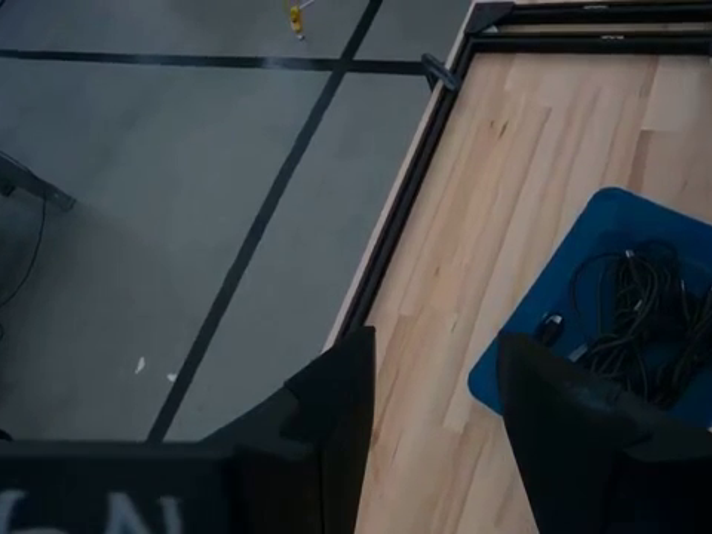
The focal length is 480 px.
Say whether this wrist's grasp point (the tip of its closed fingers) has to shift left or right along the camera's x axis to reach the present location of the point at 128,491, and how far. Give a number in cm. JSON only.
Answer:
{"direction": "left", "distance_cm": 3.7}

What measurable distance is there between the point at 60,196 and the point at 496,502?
273.3 centimetres

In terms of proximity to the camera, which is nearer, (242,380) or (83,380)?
(242,380)

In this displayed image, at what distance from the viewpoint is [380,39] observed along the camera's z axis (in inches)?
86.88

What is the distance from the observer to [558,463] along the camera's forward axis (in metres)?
0.07

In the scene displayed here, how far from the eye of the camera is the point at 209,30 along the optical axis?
2.86m

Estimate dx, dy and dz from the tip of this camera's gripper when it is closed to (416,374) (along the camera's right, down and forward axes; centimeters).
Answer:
(4.9, 10.2, 43.3)

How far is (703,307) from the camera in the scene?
409 mm

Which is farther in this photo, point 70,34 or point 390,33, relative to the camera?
point 70,34

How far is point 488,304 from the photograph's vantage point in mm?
538

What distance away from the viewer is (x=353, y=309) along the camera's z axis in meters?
0.60

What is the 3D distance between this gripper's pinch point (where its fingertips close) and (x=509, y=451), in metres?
0.42

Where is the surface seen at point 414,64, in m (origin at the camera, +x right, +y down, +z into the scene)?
(0.254, -0.866, 2.041)

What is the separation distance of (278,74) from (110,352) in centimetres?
147.8

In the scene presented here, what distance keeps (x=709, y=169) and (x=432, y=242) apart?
1.060 ft

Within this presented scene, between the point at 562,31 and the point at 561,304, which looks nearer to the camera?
the point at 561,304

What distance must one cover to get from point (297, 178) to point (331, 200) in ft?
0.75

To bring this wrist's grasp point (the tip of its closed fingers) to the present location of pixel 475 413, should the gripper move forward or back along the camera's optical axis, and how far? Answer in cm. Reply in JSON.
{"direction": "forward", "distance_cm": 38.7}

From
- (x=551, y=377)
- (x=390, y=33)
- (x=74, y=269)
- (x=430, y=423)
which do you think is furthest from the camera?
(x=74, y=269)

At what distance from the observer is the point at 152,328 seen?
2.00 m

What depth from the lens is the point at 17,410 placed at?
2122 mm

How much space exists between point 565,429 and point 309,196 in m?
1.93

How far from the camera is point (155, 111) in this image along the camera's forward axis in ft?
8.84

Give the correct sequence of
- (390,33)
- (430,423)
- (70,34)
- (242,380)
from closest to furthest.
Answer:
1. (430,423)
2. (242,380)
3. (390,33)
4. (70,34)

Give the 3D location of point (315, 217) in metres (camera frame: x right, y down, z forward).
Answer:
(-0.154, -0.193, 1.898)

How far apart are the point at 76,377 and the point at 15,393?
339 millimetres

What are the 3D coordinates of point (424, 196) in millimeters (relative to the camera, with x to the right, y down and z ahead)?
(94, -94, 639)
